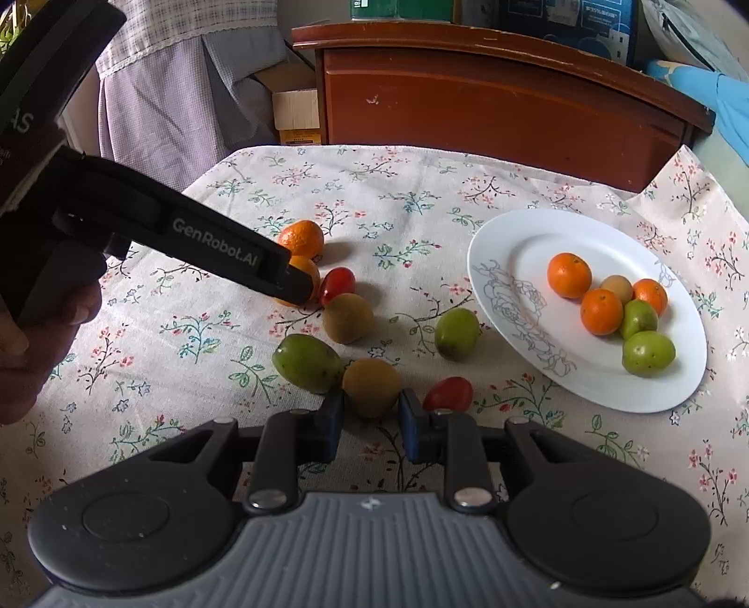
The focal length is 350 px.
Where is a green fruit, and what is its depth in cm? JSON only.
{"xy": [303, 358], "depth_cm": 14.5}
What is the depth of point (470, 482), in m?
0.062
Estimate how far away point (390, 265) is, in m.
0.252
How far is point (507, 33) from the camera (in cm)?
23.9
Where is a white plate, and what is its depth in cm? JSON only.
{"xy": [510, 252], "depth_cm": 24.9}
